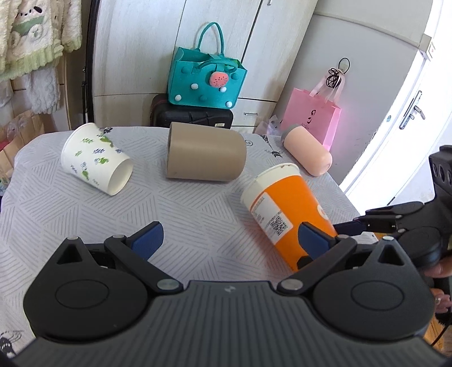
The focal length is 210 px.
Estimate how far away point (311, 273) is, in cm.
6.5
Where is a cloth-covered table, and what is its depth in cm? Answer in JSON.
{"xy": [184, 203], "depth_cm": 27.0}
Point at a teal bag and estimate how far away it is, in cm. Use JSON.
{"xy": [206, 79], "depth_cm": 75.9}
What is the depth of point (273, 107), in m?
1.287
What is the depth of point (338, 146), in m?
0.902
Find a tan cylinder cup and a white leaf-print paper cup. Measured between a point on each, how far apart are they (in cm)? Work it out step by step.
Tan cylinder cup: pixel (203, 155), depth ≈ 26.8 cm
White leaf-print paper cup: pixel (96, 158), depth ≈ 20.9 cm
Difference in the image plane ≈ 12.1 cm
Depth difference = 26.8 - 20.9 = 5.9 cm
Distance = √(difference in the image plane² + depth difference²) = √(12.1² + 5.9²) = 13.5 cm
